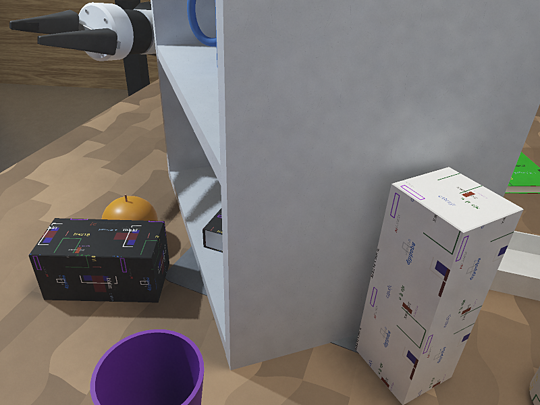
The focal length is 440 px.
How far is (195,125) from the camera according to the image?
0.402 m

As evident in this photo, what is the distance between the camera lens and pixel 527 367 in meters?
0.442

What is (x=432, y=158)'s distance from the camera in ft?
1.198

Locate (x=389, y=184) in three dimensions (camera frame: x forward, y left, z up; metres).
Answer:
(0.365, -0.100, 0.015)

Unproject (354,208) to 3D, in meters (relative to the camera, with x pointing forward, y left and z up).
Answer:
(0.366, -0.071, -0.005)

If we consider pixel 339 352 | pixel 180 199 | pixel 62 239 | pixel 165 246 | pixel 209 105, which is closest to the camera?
pixel 209 105

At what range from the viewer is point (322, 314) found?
428 millimetres

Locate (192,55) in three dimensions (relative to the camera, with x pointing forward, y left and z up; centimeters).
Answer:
(56.9, 10.1, 19.2)

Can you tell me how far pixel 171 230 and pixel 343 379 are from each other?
1.016ft

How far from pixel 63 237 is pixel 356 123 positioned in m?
0.346

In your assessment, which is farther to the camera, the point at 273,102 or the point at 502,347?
the point at 502,347

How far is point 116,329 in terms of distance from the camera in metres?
0.464

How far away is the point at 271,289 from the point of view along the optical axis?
385mm

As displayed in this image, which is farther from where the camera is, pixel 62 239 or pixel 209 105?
pixel 62 239

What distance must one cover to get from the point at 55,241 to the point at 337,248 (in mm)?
307

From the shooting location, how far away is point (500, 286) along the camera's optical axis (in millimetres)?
526

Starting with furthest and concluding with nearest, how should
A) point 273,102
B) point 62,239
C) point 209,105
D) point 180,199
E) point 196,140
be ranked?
point 196,140 > point 180,199 > point 62,239 > point 209,105 > point 273,102

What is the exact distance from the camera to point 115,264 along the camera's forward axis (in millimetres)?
465

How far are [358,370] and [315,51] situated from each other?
0.309 meters

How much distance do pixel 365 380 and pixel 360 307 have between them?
0.069m

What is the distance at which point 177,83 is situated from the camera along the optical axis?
0.474 metres

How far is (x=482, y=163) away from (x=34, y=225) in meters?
0.564

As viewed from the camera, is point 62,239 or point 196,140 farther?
point 196,140
